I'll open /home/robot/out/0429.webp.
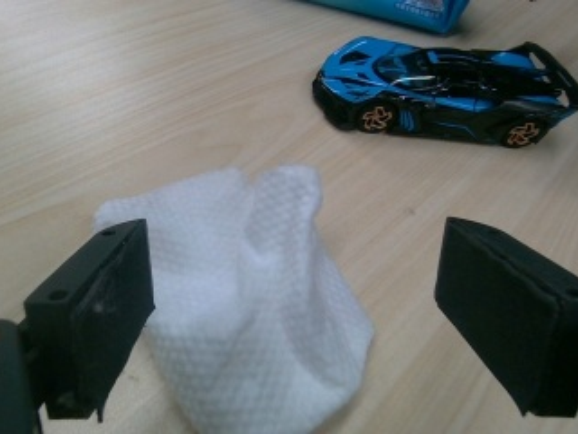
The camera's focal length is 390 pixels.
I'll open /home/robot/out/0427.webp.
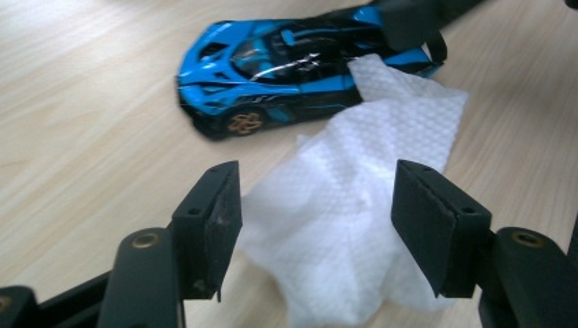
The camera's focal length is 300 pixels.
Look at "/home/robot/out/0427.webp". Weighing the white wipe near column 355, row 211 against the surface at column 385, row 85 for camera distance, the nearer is the white wipe near column 355, row 211.
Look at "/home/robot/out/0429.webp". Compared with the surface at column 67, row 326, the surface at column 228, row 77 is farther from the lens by 18.7 cm.
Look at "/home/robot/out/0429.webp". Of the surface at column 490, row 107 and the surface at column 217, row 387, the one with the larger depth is the surface at column 490, row 107.
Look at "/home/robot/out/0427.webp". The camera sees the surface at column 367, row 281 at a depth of 12.6 cm.
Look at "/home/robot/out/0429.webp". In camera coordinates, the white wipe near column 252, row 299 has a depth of 13.3 cm.
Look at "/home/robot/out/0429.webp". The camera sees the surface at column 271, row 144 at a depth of 21.7 cm.
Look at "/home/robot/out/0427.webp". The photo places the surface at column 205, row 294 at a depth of 7.0 cm.
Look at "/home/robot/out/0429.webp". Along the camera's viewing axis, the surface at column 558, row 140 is 26.3 cm out.
